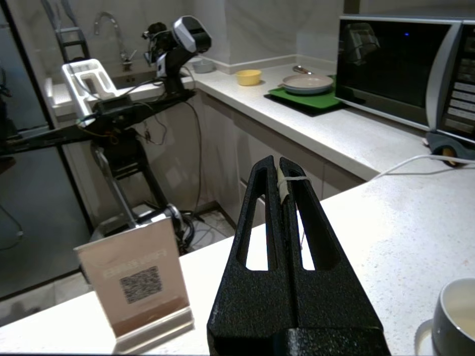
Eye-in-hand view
How far does the camera sit from the microwave? [m] 0.728
If I'm looking through this camera, how far away is the small card? [m] 0.368
How broad is the small card? [m] 0.098
